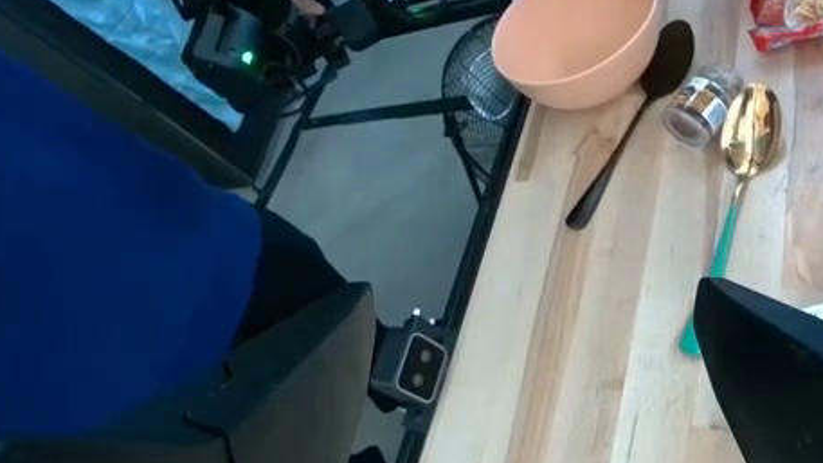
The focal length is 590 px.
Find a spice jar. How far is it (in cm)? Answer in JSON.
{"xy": [694, 114], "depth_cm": 42.8}
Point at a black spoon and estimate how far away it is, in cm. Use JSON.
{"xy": [669, 65], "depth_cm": 49.5}
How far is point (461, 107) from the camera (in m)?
1.348
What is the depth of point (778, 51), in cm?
46.5
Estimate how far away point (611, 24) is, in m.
0.526
